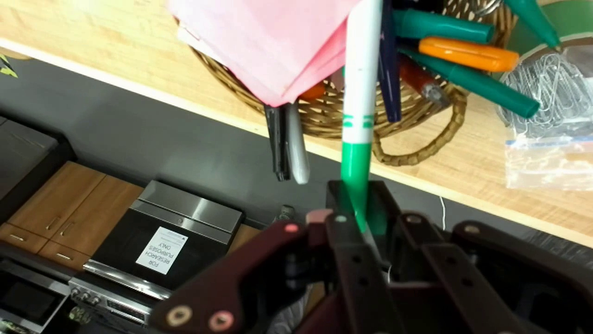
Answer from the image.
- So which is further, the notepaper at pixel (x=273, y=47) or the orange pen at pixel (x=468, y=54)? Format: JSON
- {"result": "notepaper"}
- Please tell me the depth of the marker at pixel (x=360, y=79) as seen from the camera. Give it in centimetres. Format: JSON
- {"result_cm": 14.2}
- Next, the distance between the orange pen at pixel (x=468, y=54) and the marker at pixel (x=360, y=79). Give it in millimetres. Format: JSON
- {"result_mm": 49}
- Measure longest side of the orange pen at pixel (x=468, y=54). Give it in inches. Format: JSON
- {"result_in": 1.6}
